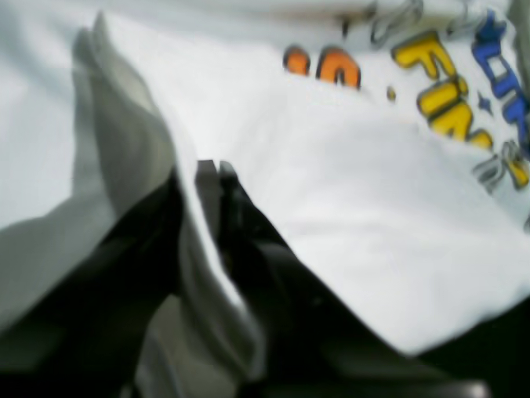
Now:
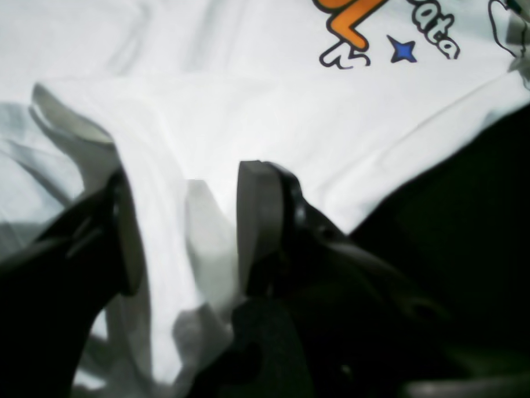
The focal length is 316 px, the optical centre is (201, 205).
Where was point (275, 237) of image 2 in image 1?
moved
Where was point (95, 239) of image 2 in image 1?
on the gripper
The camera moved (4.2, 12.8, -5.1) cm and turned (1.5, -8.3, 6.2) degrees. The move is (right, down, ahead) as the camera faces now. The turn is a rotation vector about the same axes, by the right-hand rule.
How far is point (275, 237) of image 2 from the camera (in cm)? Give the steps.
Same point in image 1: it moved, so can't triangulate
Depth: about 8.5 cm
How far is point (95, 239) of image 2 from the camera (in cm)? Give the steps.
Same point in image 1: it moves with the camera, so can't triangulate
Depth: about 8.0 cm
